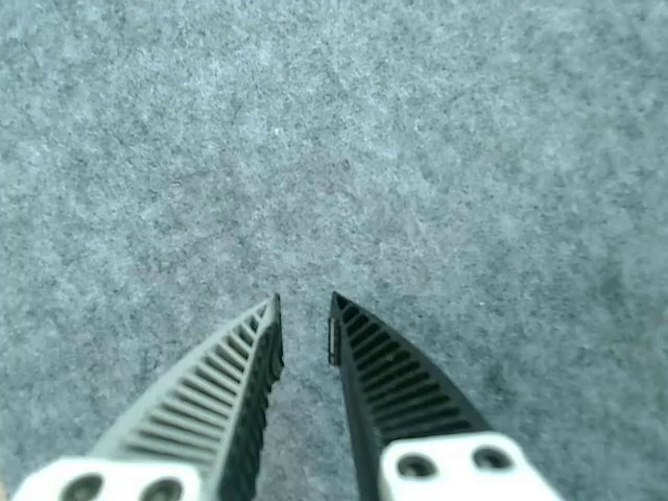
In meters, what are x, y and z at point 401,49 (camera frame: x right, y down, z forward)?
(0.020, -0.059, 0.135)

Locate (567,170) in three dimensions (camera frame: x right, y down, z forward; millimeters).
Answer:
(68, -25, 137)

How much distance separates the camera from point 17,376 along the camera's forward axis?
132 mm

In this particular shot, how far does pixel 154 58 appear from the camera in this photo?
13.4cm

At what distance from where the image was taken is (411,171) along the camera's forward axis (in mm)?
134

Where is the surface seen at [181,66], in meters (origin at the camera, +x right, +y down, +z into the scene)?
(-0.043, -0.054, 0.135)

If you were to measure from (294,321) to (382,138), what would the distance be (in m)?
0.058

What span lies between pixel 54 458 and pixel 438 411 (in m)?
0.111

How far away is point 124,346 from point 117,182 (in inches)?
1.83

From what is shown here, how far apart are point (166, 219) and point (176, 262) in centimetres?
1.3

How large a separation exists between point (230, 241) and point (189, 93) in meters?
0.044

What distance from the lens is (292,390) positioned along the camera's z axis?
0.134 meters

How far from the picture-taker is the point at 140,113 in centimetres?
13.4

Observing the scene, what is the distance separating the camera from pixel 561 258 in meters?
0.136

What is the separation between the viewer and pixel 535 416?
0.438 feet

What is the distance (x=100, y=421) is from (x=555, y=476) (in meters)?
0.129

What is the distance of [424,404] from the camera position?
0.295ft

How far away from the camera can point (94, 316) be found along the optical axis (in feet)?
0.438
